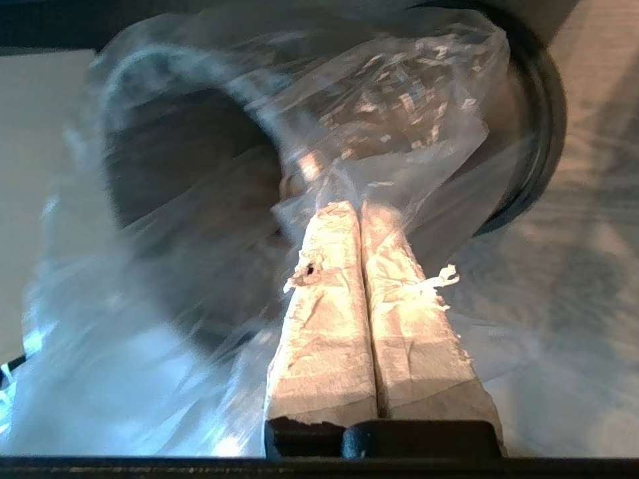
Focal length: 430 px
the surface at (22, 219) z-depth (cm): 56.7
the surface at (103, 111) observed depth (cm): 22.5
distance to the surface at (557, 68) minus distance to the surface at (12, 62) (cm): -14.1
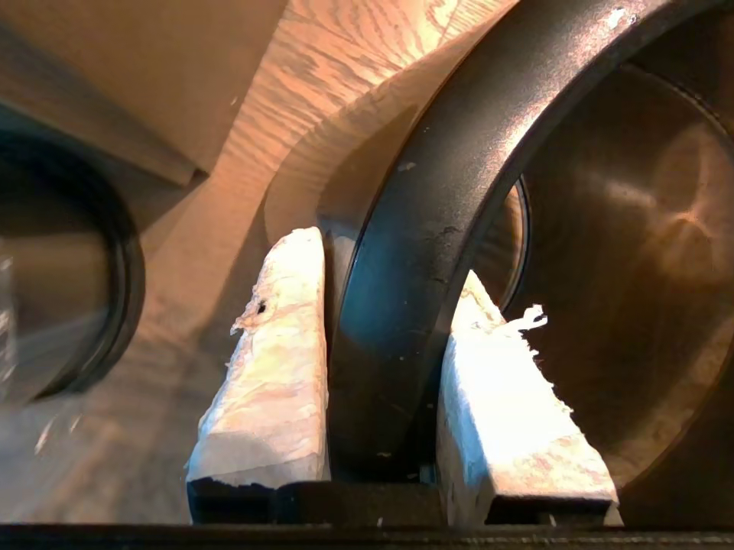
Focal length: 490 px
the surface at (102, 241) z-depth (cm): 38.5
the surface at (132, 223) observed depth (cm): 41.6
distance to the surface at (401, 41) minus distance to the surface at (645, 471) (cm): 24.0
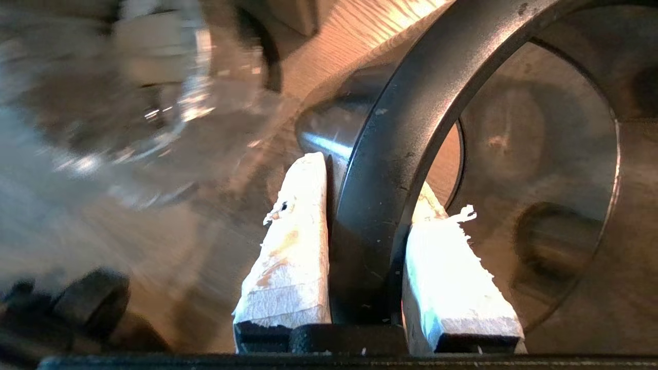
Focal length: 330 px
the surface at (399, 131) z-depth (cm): 9.7
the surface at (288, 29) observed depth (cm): 55.7
